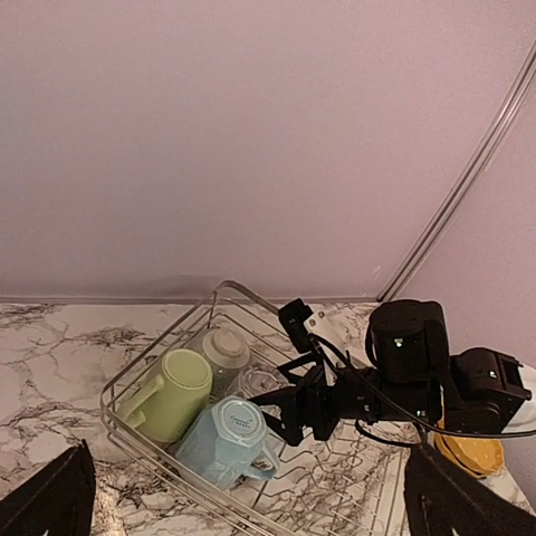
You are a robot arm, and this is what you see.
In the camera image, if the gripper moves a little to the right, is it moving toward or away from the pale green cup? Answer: away from
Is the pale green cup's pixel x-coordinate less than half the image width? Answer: yes
